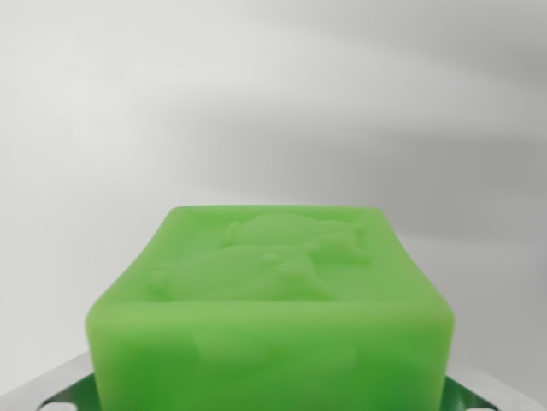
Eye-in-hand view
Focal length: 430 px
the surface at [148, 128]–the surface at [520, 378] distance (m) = 0.272
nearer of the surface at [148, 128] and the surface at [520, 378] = surface at [148, 128]
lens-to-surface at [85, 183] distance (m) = 0.241
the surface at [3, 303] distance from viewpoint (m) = 0.261
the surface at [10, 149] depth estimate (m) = 0.235
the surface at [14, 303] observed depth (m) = 0.261
